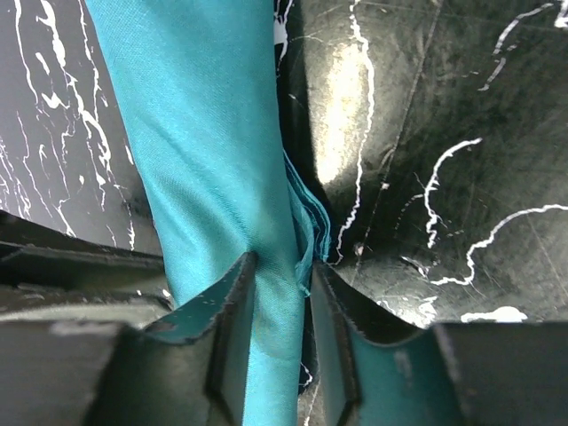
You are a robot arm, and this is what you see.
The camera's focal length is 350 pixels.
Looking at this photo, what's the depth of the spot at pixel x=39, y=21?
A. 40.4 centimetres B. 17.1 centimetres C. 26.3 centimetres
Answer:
B.
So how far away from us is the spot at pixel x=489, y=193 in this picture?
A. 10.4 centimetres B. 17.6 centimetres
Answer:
A.
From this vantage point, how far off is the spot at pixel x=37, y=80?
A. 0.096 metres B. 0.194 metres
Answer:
B.
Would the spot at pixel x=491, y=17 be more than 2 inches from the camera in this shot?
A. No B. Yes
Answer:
B.
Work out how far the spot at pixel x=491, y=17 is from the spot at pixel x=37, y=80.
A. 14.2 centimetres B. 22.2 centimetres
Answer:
B.
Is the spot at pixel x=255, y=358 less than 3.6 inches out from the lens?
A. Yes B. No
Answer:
B.
